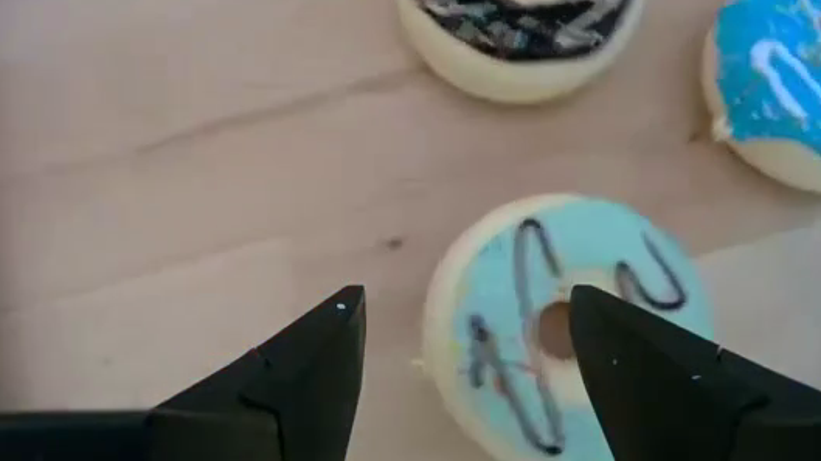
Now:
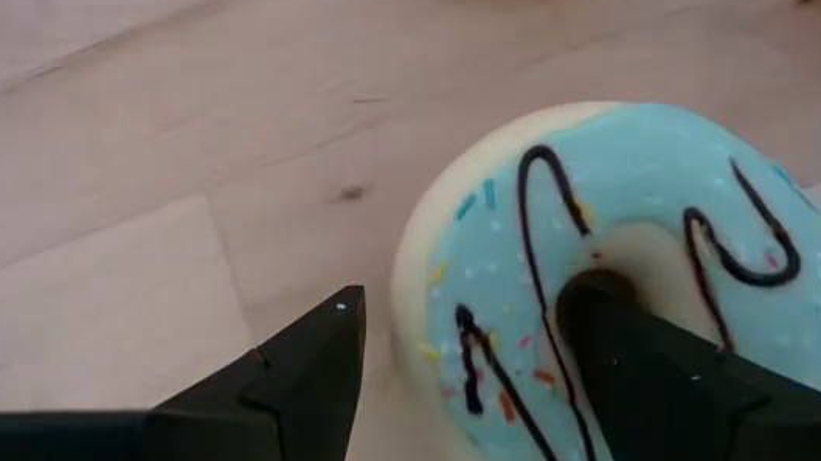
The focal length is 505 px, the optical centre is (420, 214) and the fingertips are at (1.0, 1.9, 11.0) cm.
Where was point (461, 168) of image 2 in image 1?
[481, 227]
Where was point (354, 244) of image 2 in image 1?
[393, 279]
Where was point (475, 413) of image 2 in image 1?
[477, 387]
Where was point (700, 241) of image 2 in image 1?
[626, 282]
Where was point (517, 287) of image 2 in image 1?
[514, 305]
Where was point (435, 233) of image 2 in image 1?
[461, 267]
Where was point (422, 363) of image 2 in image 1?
[444, 353]
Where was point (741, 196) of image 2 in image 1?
[650, 256]
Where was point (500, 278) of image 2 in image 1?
[503, 298]
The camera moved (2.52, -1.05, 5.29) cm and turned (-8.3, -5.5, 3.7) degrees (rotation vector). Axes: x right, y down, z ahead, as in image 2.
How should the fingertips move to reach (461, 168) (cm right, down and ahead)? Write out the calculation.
Same point in image 1: (481, 227)
Lens distortion: small
Without the rotation = (481, 227) rotated by (8.3, 5.5, -3.7) degrees = (530, 147)
Shift in x = 530 - 461 = 69 px
Pixels from centre = 530 - 420 = 110 px
Depth = (focal length * move right - pixels from centre * move ahead) / shift = (505 * 2.52 - 110 * 5.29) / 69 = (1272.6 - 581.9) / 69 = 690.7 / 69 = 10.0 cm
Right of the camera = (x - centre x) * depth / focal length = (461 - 420) * 10.0 / 505 = 0.8 cm
Down from the camera = (y - centre y) * depth / focal length = (168 - 214) * 10.0 / 505 = -0.9 cm
From the fingertips = (right, down, depth) - fingertips = (0.8, -0.9, 10.0) - (1.0, 1.9, 11.0) = (-0.2, -2.8, -1.0) cm
Would the fingertips close on that exact spot? no
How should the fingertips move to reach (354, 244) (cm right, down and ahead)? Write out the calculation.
Same point in image 1: (393, 279)
Lens distortion: small
Without the rotation = (393, 279) rotated by (8.3, 5.5, -3.7) degrees = (443, 206)
Shift in x = 443 - 354 = 89 px
Pixels from centre = 443 - 420 = 23 px
Depth = (focal length * move right - pixels from centre * move ahead) / shift = (505 * 2.52 - 23 * 5.29) / 89 = (1272.6 - 121.67) / 89 = 1150.93 / 89 = 12.9 cm
Right of the camera = (x - centre x) * depth / focal length = (354 - 420) * 12.9 / 505 = -1.7 cm
Down from the camera = (y - centre y) * depth / focal length = (244 - 214) * 12.9 / 505 = 0.8 cm
From the fingertips = (right, down, depth) - fingertips = (-1.7, 0.8, 12.9) - (1.0, 1.9, 11.0) = (-2.7, -1.1, 1.9) cm
Would the fingertips close on that exact spot? no
